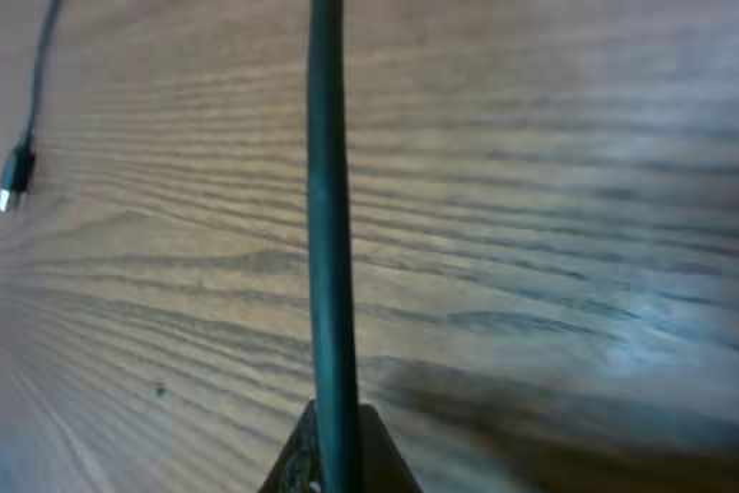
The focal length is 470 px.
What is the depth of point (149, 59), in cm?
19.7
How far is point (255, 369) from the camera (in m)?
0.15
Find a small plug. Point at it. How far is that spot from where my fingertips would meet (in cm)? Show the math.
Where the fingertips would meet: pixel (350, 426), depth ≈ 9.5 cm
Small plug: pixel (19, 164), depth ≈ 28.6 cm
Forward = object depth − fingertip depth = 28.6 − 9.5 = 19.1 cm
Right of the fingertips ≈ -20.6 cm
Down from the fingertips ≈ -9.2 cm
Distance = √(forward² + right² + down²) = √(19.1² + (-20.6)² + (-9.2)²) = 29.6 cm
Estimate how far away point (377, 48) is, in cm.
11.9
